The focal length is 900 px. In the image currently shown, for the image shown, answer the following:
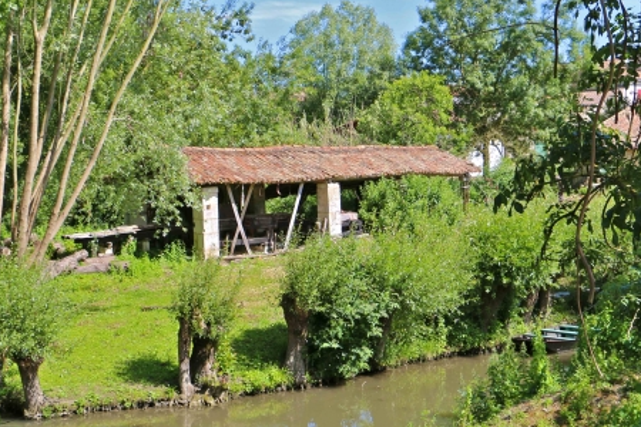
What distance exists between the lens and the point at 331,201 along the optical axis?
82.8 ft

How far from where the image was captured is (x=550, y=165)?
3544 mm

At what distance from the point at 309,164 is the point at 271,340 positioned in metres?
10.3

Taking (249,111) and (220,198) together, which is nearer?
(220,198)

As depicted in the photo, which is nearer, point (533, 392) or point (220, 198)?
point (533, 392)

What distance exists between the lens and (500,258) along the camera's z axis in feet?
55.4

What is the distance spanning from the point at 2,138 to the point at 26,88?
358cm

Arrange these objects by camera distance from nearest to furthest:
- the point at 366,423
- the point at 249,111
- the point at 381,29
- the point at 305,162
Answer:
the point at 366,423
the point at 305,162
the point at 249,111
the point at 381,29

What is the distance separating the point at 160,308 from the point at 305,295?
4.38 meters

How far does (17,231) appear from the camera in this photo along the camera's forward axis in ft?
51.9

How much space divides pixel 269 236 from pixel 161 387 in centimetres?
1131

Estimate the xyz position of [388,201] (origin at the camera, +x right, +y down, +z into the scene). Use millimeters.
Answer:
(1899, -340, 25450)

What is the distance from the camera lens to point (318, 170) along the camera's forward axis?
2471 cm

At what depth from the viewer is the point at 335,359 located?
48.5 ft

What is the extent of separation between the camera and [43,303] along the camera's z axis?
1233 centimetres

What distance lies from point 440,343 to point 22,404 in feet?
25.0

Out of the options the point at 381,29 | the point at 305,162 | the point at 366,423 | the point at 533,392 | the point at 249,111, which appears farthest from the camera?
the point at 381,29

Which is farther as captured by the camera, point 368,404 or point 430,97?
point 430,97

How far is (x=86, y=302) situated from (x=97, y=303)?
258mm

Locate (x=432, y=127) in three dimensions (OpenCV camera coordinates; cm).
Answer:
(413, -319, 3354)

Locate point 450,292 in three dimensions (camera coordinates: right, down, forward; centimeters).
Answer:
(227, 138, 1584)

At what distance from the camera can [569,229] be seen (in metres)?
18.5

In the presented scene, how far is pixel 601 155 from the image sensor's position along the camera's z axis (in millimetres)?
3568
